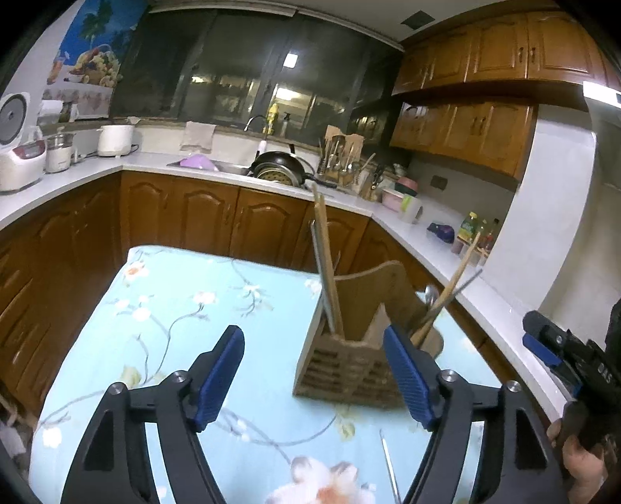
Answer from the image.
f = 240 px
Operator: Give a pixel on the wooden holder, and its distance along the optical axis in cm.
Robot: [350, 369], 22.3 cm
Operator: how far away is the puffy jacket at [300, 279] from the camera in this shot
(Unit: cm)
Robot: The camera can't see the puffy jacket from here.
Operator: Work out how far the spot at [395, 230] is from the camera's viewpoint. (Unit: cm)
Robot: Looks like 107.0 cm.
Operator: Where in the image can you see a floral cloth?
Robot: [174, 311]
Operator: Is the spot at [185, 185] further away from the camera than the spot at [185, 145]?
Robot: nope
